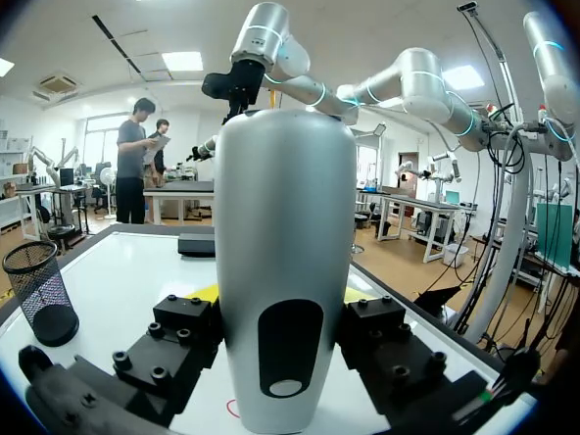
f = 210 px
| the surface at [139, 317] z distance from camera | 0.176 meters |
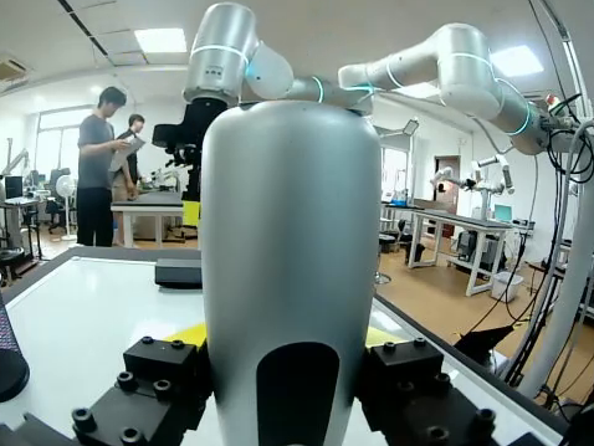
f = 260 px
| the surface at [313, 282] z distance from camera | 0.067 meters |
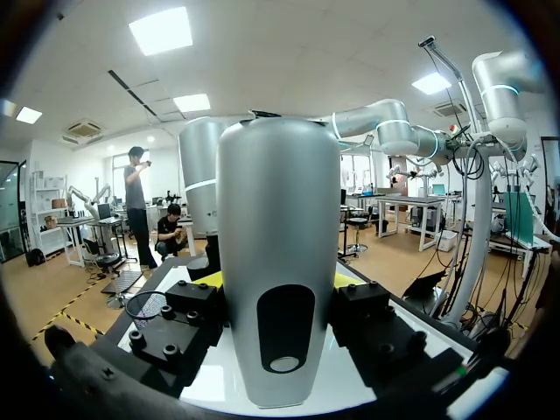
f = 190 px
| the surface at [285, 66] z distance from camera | 1.930 meters |
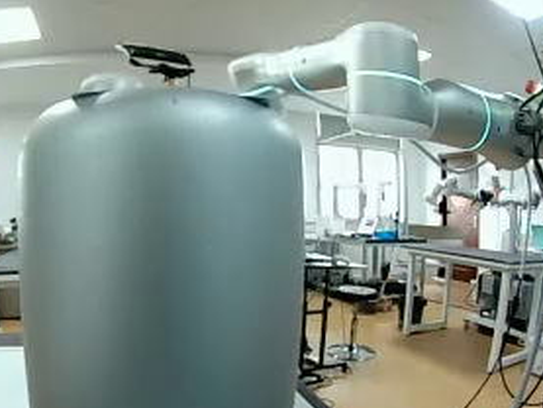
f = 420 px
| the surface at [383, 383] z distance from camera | 2.309 meters |
